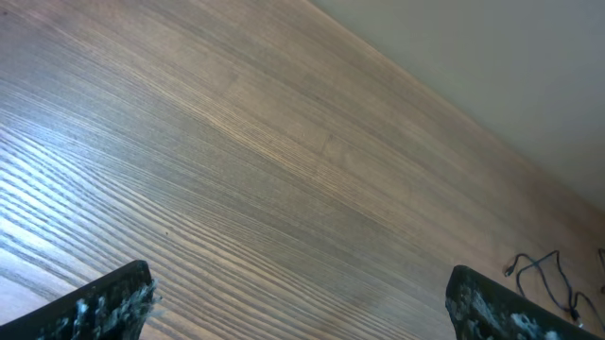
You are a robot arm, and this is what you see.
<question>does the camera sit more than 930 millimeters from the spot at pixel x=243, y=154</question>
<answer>no</answer>
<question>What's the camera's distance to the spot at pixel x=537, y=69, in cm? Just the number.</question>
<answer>59.4</answer>
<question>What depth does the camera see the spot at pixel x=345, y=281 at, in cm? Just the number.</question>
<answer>38.5</answer>
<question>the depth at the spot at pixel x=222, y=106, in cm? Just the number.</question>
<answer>41.2</answer>
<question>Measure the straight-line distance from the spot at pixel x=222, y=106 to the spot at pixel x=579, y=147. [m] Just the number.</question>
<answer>0.795</answer>
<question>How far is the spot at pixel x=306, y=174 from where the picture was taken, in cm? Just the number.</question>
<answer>42.6</answer>
